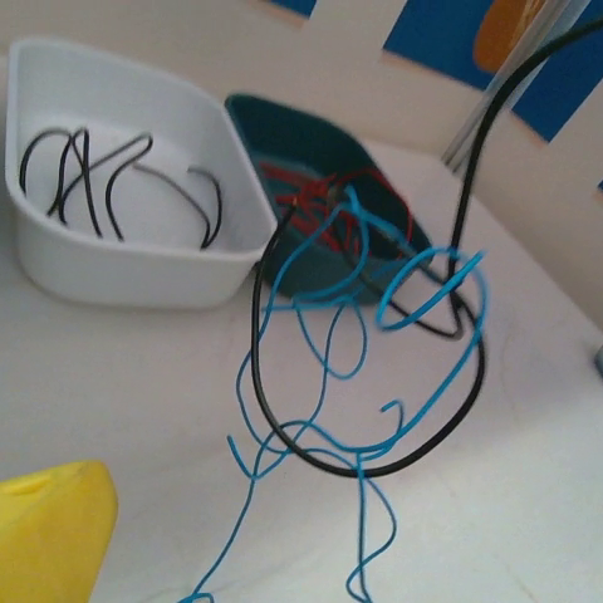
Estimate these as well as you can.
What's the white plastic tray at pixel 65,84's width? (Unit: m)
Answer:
0.166
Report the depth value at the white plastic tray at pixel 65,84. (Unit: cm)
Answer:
40.8
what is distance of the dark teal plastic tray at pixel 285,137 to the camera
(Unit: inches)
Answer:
21.4
